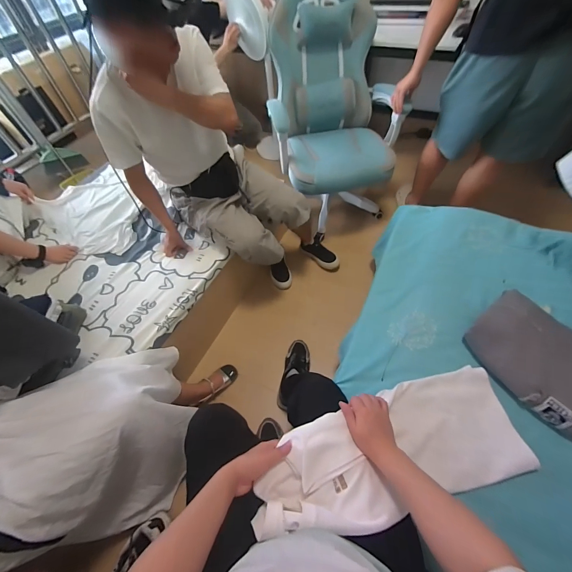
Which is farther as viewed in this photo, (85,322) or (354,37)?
(354,37)

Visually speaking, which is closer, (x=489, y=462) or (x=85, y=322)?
(x=489, y=462)

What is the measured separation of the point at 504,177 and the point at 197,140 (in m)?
1.488

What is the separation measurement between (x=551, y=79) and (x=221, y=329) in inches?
63.64

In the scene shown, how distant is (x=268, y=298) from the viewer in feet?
4.901

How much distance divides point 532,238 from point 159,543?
1.565 meters

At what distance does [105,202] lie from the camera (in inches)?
59.31

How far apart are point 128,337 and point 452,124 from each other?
5.533 ft

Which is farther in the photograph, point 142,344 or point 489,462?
point 142,344

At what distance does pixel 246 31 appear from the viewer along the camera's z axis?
186.9 cm

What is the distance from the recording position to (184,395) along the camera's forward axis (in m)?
1.145

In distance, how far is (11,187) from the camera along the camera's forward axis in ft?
4.500

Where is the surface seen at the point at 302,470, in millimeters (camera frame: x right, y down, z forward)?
(33, 367, 572)

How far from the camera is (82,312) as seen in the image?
1.063 metres

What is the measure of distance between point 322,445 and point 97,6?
1133 millimetres

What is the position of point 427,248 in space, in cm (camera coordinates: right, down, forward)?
(56.1, -15.0, 113.7)

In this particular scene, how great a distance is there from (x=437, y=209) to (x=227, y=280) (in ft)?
3.487

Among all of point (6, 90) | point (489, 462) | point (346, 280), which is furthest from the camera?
point (6, 90)

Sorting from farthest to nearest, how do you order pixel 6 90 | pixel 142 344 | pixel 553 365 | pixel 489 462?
1. pixel 6 90
2. pixel 142 344
3. pixel 553 365
4. pixel 489 462

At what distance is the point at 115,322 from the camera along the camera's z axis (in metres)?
1.056

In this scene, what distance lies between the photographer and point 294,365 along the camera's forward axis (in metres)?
1.189

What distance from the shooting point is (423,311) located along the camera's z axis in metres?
0.954

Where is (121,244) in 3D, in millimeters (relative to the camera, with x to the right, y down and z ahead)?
(-740, -188, 1295)
